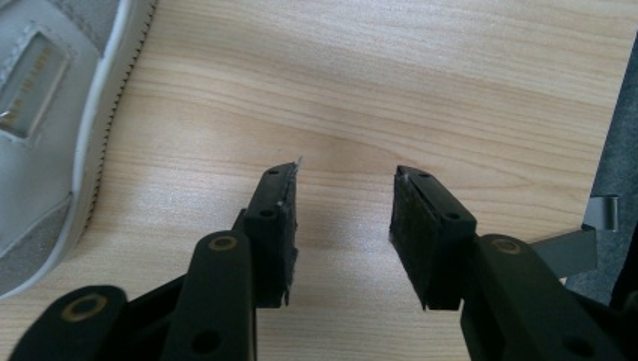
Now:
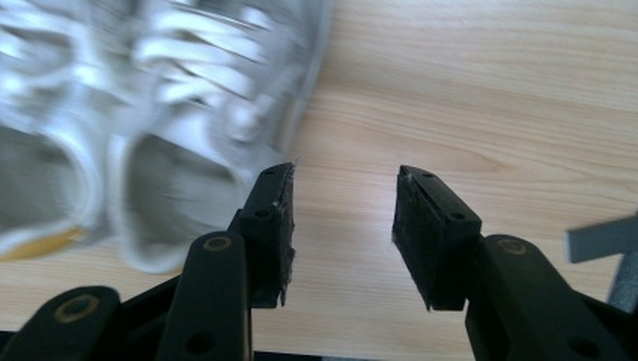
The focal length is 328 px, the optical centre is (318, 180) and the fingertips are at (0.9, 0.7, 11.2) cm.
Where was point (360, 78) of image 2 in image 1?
[218, 41]
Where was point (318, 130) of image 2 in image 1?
[160, 113]
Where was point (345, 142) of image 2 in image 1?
[202, 131]
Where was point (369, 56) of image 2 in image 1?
[230, 9]
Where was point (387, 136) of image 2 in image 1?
[262, 124]
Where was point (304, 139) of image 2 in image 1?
[141, 126]
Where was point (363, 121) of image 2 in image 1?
[226, 102]
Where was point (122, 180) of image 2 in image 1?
out of view
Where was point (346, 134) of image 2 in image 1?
[203, 121]
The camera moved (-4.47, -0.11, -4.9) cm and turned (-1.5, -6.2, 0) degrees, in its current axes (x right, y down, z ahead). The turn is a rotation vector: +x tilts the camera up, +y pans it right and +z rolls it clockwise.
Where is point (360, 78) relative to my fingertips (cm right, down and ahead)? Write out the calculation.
In image 1: (218, 41)
Lens distortion: small
Corrected for the turn = (218, 41) rotated by (1.5, 6.2, 0) degrees = (255, 35)
Shift in x = 255 - 360 = -105 px
Pixels from centre = 255 - 318 = -63 px
Depth = (focal length * move right - pixels from centre * move ahead) / shift = (328 * (-4.47) - (-63) * (-4.9)) / (-105) = (-1466.16 - 308.7) / (-105) = -1774.86 / (-105) = 16.9 cm
Right of the camera = (x - centre x) * depth / focal length = (360 - 318) * 16.9 / 328 = 2.2 cm
Down from the camera = (y - centre y) * depth / focal length = (78 - 180) * 16.9 / 328 = -5.3 cm
Offset = (right, down, depth) - fingertips = (2.2, -5.3, 16.9) - (0.9, 0.7, 11.2) = (1.3, -6.0, 5.7) cm
Between the fingers? no
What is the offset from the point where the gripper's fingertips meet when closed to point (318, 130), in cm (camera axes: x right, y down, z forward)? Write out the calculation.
In image 1: (160, 113)
Lens distortion: small
Corrected for the turn = (160, 113) rotated by (1.5, 6.2, 0) degrees = (201, 107)
Shift in x = 201 - 318 = -117 px
Pixels from centre = 201 - 318 = -117 px
Depth = (focal length * move right - pixels from centre * move ahead) / shift = (328 * (-4.47) - (-117) * (-4.9)) / (-117) = (-1466.16 - 573.3) / (-117) = -2039.46 / (-117) = 17.4 cm
Right of the camera = (x - centre x) * depth / focal length = (318 - 318) * 17.4 / 328 = 0.0 cm
Down from the camera = (y - centre y) * depth / focal length = (130 - 180) * 17.4 / 328 = -2.7 cm
Offset = (right, down, depth) - fingertips = (0.0, -2.7, 17.4) - (0.9, 0.7, 11.2) = (-0.9, -3.4, 6.2) cm
Between the fingers? no
